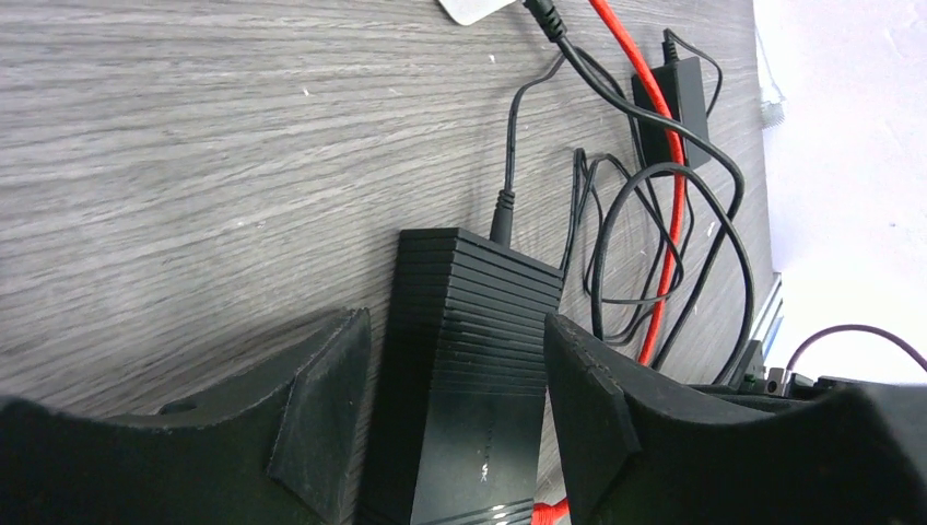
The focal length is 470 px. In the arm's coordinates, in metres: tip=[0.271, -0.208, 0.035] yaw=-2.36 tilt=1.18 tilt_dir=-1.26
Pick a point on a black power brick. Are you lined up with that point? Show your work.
Black power brick: pixel (458, 404)
Going straight down, the gripper lands at: (455, 322)
Gap right in the picture ~ 0.002 m
Gap up in the picture ~ -0.025 m
Picture right, in the arm's axes = (cos(yaw), sin(yaw)) = (cos(-2.36), sin(-2.36)) = (-0.710, -0.704)
Picture up, in the arm's axes = (-sin(yaw), cos(yaw)) = (0.704, -0.710)
Move = gap right * picture right + gap up * picture up = 0.002 * (-0.710, -0.704) + (-0.025) * (0.704, -0.710) = (-0.019, 0.016) m
Target = tip + move = (0.271, -0.208) + (-0.019, 0.016) = (0.252, -0.192) m
Distance to move = sqrt((-0.019)**2 + 0.016**2) = 0.025 m
Lined up (within 0.02 m)? 0.025 >= 0.02, so no
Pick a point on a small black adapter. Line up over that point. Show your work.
Small black adapter: pixel (677, 76)
Going straight down, the gripper lands at: (455, 322)
Gap right in the picture ~ 0.191 m
Gap up in the picture ~ 0.150 m
Picture right, in the arm's axes = (cos(yaw), sin(yaw)) = (cos(-2.36), sin(-2.36)) = (-0.710, -0.704)
Picture up, in the arm's axes = (-sin(yaw), cos(yaw)) = (0.704, -0.710)
Move = gap right * picture right + gap up * picture up = 0.191 * (-0.710, -0.704) + 0.150 * (0.704, -0.710) = (-0.030, -0.241) m
Target = tip + move = (0.271, -0.208) + (-0.030, -0.241) = (0.241, -0.449) m
Distance to move = sqrt((-0.030)**2 + (-0.241)**2) = 0.243 m
Already lined up (within 0.02 m)? 0.243 >= 0.02, so no
